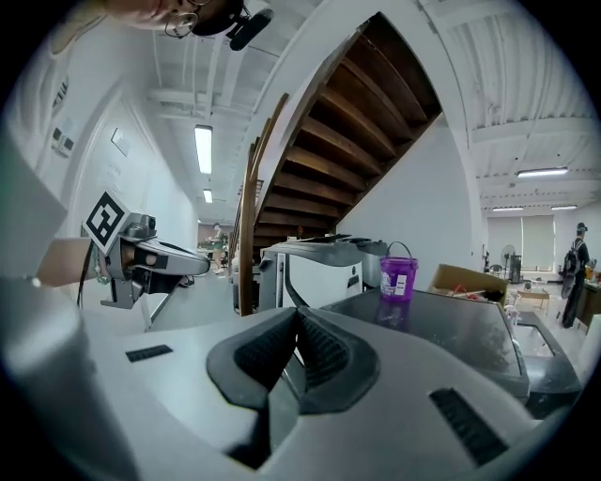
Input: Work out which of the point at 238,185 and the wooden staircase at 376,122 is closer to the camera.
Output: wooden staircase at 376,122
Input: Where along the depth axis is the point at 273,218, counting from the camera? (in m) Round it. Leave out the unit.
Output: 1.8
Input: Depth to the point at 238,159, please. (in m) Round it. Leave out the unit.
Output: 2.2
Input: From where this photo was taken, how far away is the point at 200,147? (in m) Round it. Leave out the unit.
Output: 1.4
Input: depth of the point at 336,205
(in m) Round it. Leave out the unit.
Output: 2.0
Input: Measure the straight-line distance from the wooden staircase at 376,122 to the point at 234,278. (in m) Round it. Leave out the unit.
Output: 2.6
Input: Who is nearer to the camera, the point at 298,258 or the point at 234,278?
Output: point at 298,258
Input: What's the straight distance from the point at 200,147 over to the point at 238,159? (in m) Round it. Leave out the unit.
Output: 0.9
